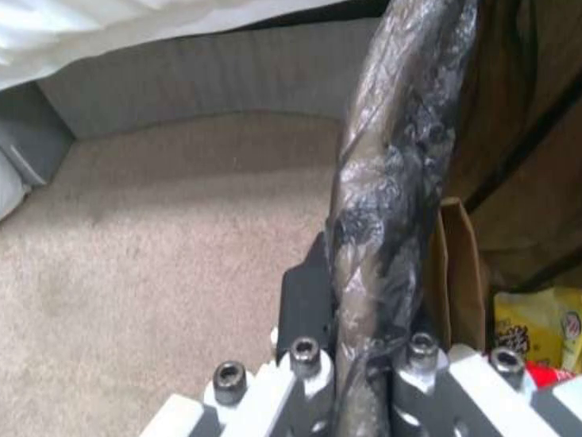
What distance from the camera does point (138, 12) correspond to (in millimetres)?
499

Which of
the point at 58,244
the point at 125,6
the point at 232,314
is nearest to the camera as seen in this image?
the point at 125,6

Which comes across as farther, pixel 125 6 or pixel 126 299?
pixel 126 299

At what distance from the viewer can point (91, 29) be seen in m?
0.518

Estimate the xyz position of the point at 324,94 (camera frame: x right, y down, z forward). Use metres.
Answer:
(0.060, -0.166, 0.705)

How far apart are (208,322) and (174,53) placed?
36.7 cm

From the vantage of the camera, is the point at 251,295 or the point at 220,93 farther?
the point at 220,93

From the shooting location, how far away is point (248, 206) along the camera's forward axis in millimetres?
682

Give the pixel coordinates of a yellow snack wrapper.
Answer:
(543,328)

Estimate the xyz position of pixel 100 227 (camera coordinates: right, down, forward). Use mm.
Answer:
(-347, 13, 722)

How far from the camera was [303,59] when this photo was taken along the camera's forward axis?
67.2 centimetres

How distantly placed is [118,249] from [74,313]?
0.104 m

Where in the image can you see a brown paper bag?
(458,271)

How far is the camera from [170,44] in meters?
0.698

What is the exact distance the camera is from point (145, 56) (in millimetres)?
716

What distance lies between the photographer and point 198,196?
0.713 meters

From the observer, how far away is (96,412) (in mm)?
556

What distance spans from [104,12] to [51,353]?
15.60 inches

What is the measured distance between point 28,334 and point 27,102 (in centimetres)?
32.8
